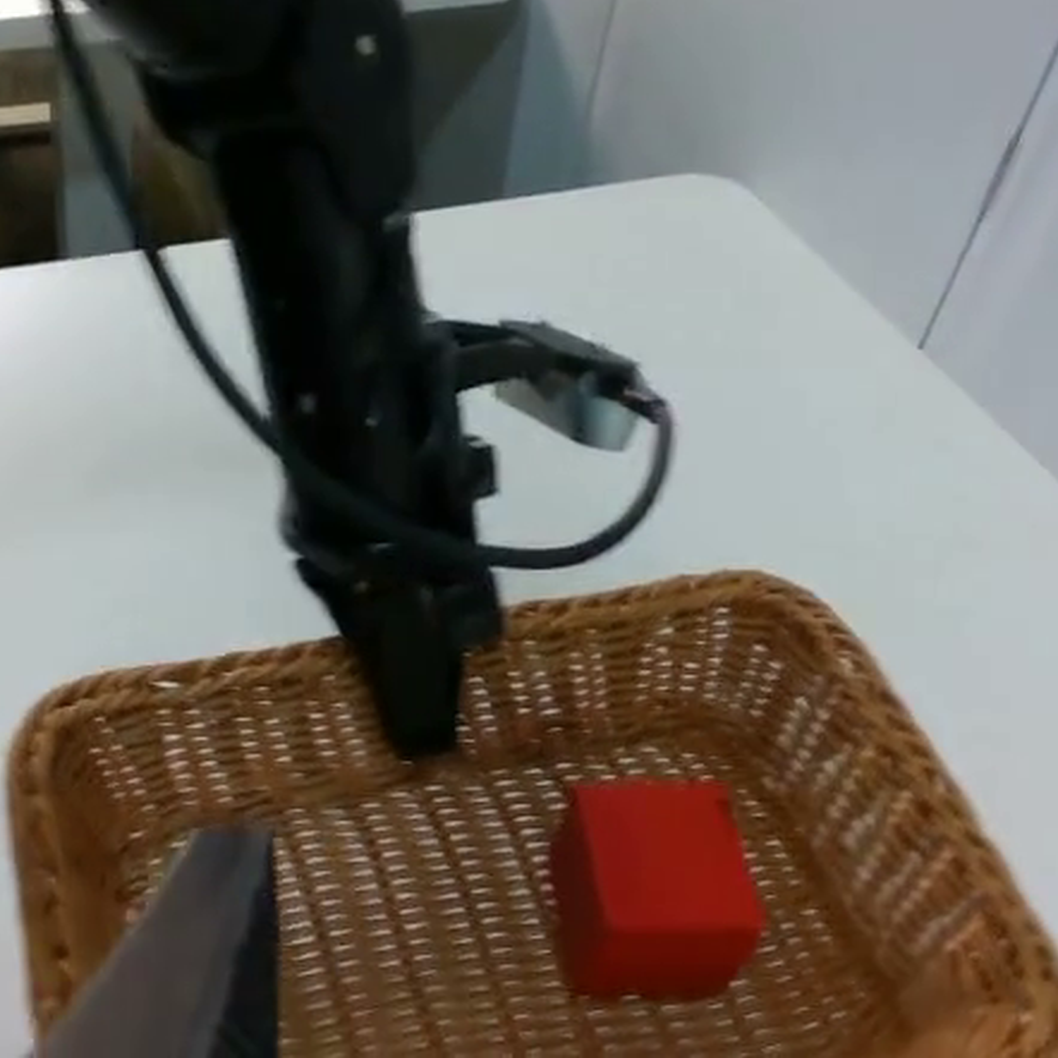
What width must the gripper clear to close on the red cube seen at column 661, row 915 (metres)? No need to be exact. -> It measures about 0.07m.
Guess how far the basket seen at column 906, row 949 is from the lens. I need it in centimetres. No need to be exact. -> It's roughly 52cm from the lens.
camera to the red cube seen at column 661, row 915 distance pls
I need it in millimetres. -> 482mm, roughly.
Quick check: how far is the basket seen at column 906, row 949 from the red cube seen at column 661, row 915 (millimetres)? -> It's about 107mm.
